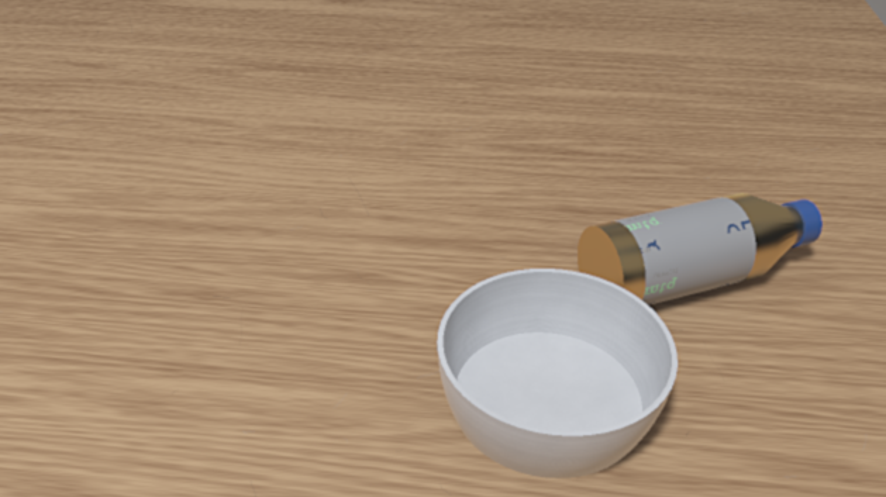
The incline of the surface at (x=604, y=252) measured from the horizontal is 90°.
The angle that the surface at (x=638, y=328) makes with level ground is 83°.
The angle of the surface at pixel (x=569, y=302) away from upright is 9°.
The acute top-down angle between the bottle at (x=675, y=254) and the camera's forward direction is 68°.
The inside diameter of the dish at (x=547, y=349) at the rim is 0.12 m.
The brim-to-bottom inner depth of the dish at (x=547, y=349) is 0.04 m.
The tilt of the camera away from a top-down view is 53°.
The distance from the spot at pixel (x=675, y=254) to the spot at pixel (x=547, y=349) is 0.09 m.
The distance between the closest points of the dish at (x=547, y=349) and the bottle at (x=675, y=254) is 0.01 m.
